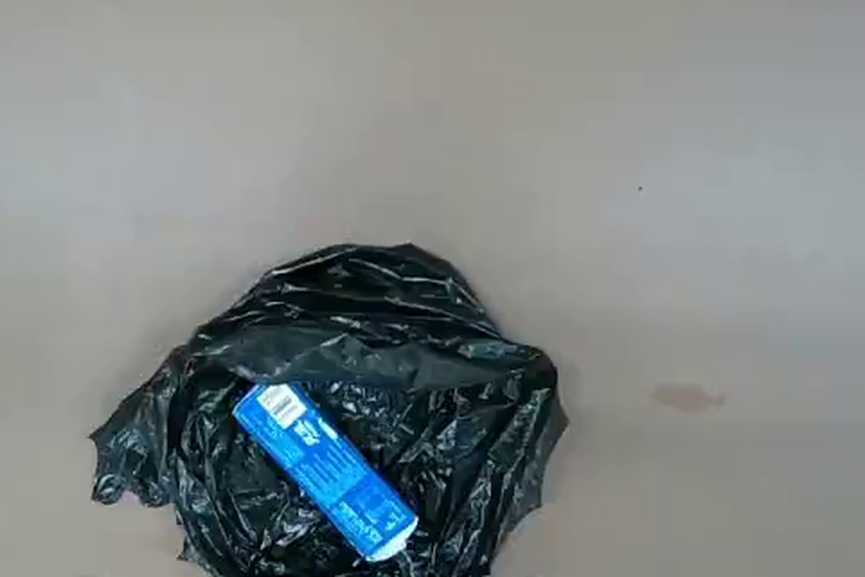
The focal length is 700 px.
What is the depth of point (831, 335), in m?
0.63
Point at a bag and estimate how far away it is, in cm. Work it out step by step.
Pixel: (446, 412)
Edge pixels: (206, 323), (489, 573)
Size in the image = √((489 − 206)² + (573 − 323)²) = 378 px
Actual size ≈ 33.2 cm
Distance = focal length × actual size ÷ size in the image = 700 × 33.2 ÷ 378 = 61.5 cm
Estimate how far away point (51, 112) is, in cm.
58.6
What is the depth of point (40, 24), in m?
0.57
